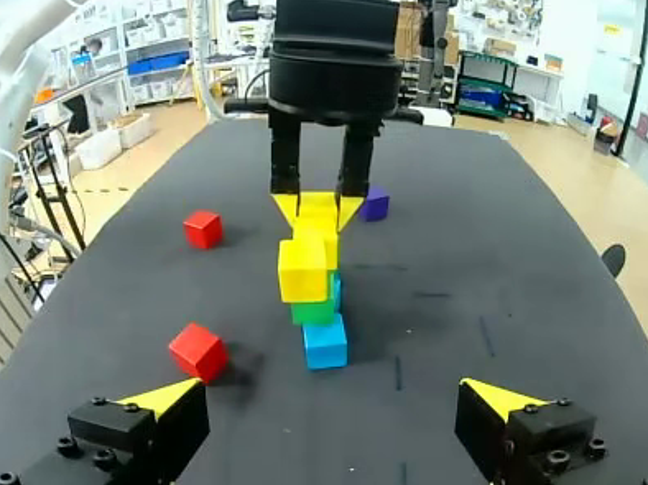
the purple cube at x=375, y=207 distance from viewpoint (inches):
16.0
the yellow cube at x=303, y=257 real width (inches):
1.2
distance between the yellow cube at x=303, y=257 and the purple cube at x=375, y=207 (inches):
8.2
